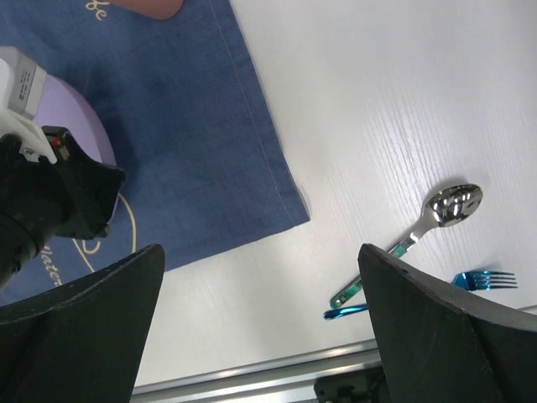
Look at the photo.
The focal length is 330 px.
> Suppose the picture is rotated 180 degrees. Which side of the gripper would the blue fork at <476, 280> then be on, right or left?
left
> Which side of the gripper, left or right, faces toward the blue fork at <476, 280> in the camera image?
right
